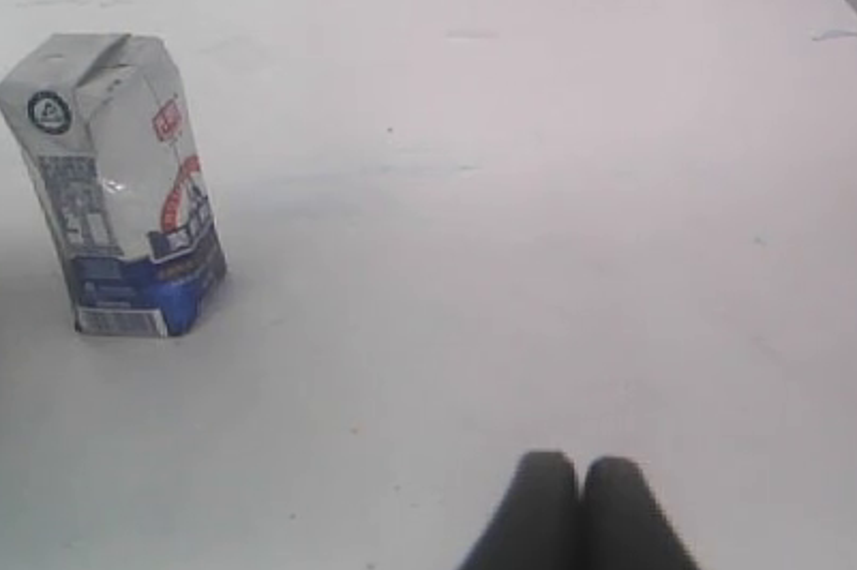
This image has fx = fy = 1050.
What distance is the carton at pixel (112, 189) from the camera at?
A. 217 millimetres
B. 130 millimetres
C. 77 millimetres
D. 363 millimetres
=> D. 363 millimetres
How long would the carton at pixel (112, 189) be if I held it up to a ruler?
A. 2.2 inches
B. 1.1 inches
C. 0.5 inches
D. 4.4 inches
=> D. 4.4 inches
